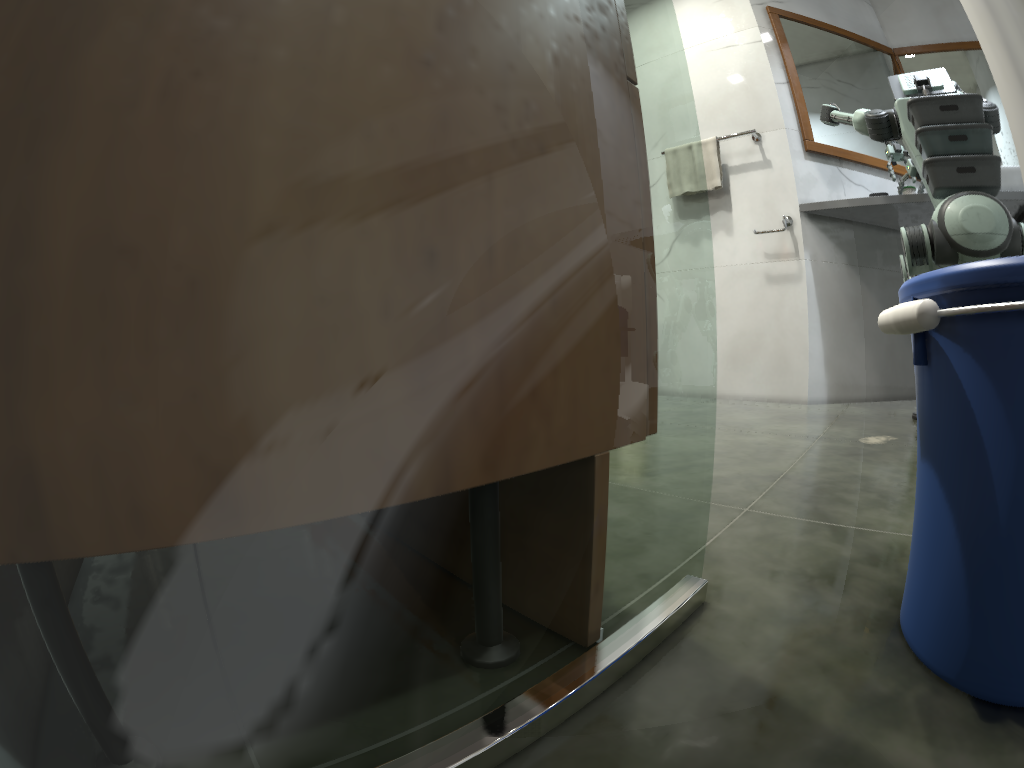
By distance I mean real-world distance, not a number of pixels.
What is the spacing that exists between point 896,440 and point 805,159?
1.322 metres

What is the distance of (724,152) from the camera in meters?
1.713

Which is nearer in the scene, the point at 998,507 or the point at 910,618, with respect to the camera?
the point at 998,507

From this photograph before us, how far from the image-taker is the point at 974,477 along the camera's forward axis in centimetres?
15.7

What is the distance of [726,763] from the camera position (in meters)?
0.159

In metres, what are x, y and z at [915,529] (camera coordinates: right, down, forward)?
(0.301, 0.108, 0.227)

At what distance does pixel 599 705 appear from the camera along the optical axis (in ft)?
0.736

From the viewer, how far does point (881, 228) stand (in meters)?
1.476

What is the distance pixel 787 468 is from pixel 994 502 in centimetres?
62.7

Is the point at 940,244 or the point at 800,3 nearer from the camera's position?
the point at 940,244

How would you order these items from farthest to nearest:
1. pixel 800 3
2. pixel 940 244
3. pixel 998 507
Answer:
pixel 800 3
pixel 940 244
pixel 998 507

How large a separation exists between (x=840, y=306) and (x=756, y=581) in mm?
1714

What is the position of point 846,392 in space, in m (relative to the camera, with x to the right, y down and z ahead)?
(1.417, 0.036, 1.543)

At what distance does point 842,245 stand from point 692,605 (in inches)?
74.68

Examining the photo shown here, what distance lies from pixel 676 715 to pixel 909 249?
1219 mm

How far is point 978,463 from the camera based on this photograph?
0.506ft

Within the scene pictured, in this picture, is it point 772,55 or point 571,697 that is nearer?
point 571,697

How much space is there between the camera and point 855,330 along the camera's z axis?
4.992ft

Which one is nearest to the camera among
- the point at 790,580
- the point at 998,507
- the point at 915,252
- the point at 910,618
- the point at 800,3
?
the point at 998,507

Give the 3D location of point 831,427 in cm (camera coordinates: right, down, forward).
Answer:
(91.4, 12.4, 106.0)

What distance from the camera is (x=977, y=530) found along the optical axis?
151 mm

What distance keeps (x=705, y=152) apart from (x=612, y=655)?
2.065 meters

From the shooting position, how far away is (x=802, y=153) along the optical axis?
4.852ft
